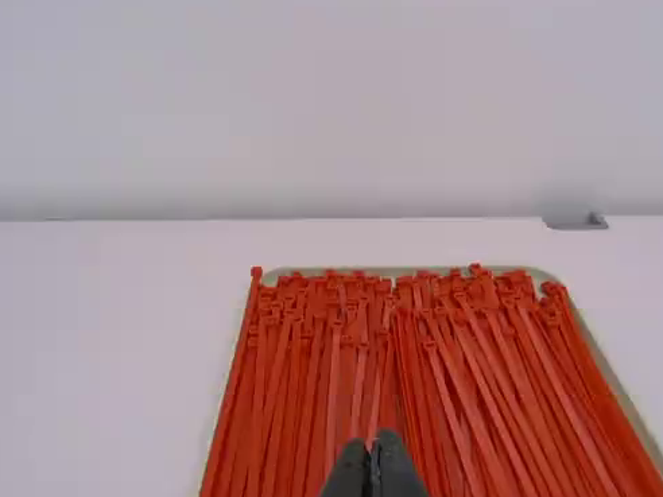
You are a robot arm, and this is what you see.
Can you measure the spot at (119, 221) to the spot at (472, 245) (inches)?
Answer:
About 14.4 in.
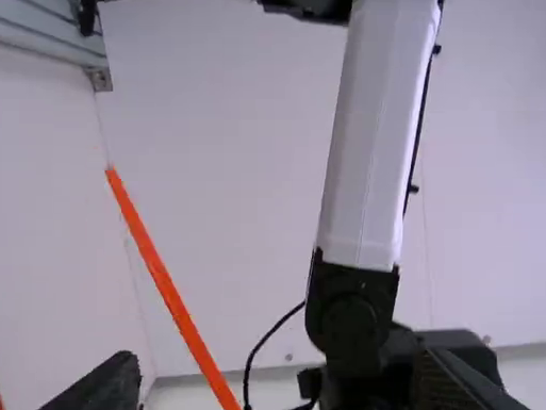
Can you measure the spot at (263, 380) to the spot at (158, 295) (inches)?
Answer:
About 11.5 in.
